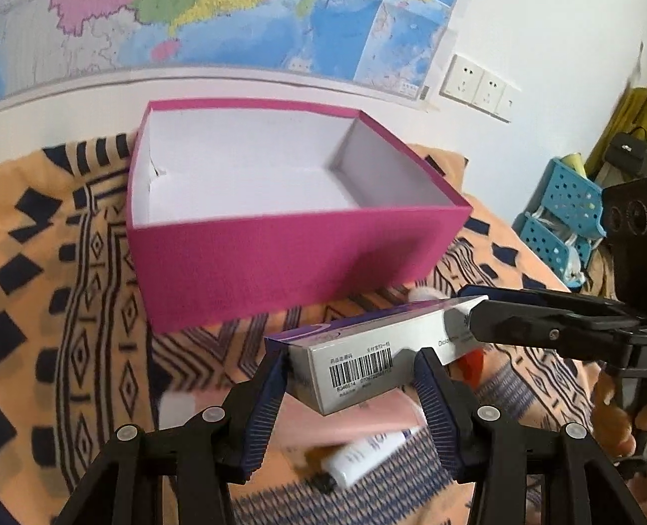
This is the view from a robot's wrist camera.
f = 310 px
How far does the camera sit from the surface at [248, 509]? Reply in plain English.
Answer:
The camera sees the surface at [248, 509] at a depth of 5.4 in.
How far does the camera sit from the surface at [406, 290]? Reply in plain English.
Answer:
The camera sees the surface at [406, 290] at a depth of 12.7 in.
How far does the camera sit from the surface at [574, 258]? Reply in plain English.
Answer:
The camera sees the surface at [574, 258] at a depth of 30.4 in.
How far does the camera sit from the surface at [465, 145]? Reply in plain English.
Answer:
The camera sees the surface at [465, 145] at a depth of 22.9 in.
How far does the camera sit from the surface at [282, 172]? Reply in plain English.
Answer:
The camera sees the surface at [282, 172] at a depth of 16.7 in.
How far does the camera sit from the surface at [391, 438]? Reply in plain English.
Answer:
The camera sees the surface at [391, 438] at a depth of 7.0 in.
